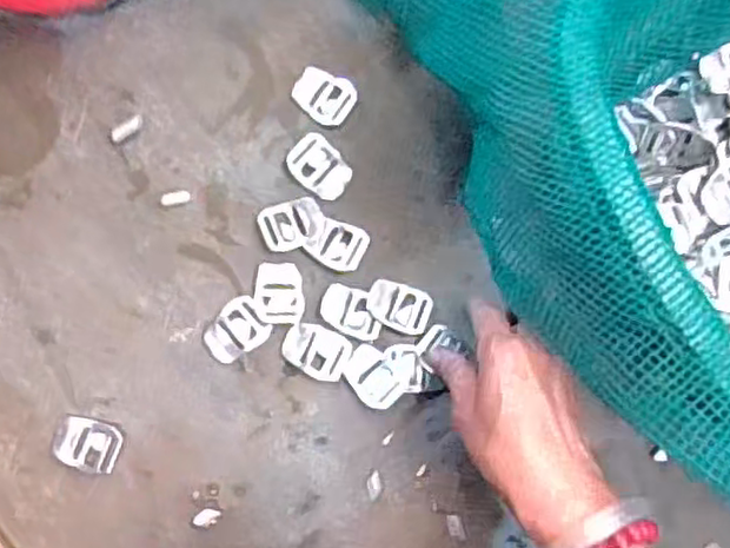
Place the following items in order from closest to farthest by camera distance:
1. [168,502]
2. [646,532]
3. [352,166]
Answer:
[646,532] → [168,502] → [352,166]

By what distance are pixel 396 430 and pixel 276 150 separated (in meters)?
0.19

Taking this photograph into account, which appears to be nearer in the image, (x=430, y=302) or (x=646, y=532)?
(x=646, y=532)

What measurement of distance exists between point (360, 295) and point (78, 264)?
0.17 meters

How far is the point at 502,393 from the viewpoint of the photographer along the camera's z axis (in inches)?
15.39

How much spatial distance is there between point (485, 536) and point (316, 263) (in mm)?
196

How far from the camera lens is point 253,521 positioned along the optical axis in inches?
17.95

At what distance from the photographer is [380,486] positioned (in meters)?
0.47

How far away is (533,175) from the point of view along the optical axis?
1.592 feet

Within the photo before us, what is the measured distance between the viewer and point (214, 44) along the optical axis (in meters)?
0.50

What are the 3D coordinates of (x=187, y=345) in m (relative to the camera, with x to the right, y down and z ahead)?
(-0.106, 0.043, 0.465)

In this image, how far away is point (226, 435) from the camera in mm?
462

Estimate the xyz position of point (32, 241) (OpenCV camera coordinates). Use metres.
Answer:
(-0.200, -0.020, 0.468)

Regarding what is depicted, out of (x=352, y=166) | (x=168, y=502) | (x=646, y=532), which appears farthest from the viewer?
(x=352, y=166)

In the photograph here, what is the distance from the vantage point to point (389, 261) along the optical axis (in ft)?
1.61

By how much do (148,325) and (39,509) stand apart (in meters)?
0.12

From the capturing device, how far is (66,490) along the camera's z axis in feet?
1.46

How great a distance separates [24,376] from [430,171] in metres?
0.28

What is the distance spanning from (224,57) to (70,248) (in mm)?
152

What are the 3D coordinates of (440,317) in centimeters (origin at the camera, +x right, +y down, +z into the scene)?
(4.6, 2.7, 48.3)

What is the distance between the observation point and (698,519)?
0.49 metres

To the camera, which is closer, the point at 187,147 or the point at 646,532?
the point at 646,532

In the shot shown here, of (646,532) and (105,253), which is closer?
(646,532)
